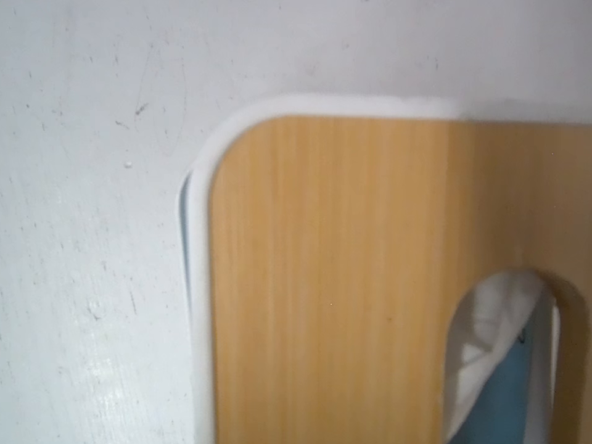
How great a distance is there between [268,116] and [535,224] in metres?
0.048

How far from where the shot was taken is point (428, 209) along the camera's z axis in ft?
0.223

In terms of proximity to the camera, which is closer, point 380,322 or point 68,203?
point 380,322

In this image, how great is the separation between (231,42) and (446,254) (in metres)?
0.149

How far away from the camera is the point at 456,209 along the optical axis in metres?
0.068

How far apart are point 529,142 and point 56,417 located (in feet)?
0.712

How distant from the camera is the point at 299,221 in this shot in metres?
0.067

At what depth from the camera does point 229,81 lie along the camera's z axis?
7.36 inches

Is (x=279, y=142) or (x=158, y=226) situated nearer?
(x=279, y=142)

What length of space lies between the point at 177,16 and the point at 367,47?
0.082m

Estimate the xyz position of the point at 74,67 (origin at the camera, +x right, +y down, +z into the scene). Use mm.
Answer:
(-92, -59, 184)

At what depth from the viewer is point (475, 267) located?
69mm

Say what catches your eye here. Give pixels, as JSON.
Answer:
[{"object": "tissue paper", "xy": [494, 410]}]

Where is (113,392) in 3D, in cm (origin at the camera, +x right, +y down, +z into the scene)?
(-8.5, 7.5, 19.1)

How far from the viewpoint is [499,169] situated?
0.226ft

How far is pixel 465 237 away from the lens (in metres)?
0.068

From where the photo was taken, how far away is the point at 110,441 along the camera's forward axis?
0.192 metres
